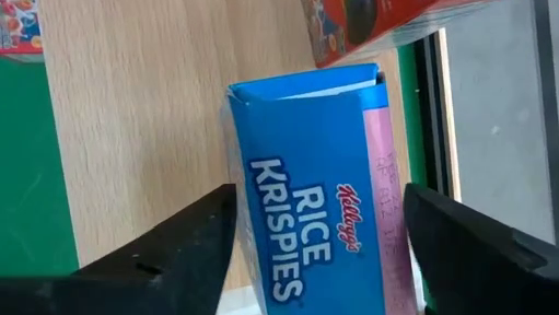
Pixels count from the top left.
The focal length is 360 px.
Q1. Between the blue cereal box seen at (319, 194) and point (165, 278), what's closest to the camera?
A1. point (165, 278)

Q2. How much is the distance from the blue cereal box seen at (319, 194) to point (165, 278)?
A2. approximately 4 cm

Q3. Let me know how far beyond point (74, 111) point (37, 61) sits along the viewing direction.
A3. approximately 11 cm

Q4. Given point (127, 18) and point (449, 261), return the one closer to the camera.
A4. point (449, 261)

Q5. Point (300, 302) vs point (520, 257): is the first one farther from the camera? True or false?
A5. true

Q6. What is the distance between point (300, 302) and point (520, 257), measured point to point?
A6. approximately 5 cm

Q7. Please estimate how far point (37, 61) lies from point (74, 111).
A7. approximately 15 cm

Q8. Could you tell me how far apart point (449, 261) and point (127, 18) really are?
A8. approximately 19 cm

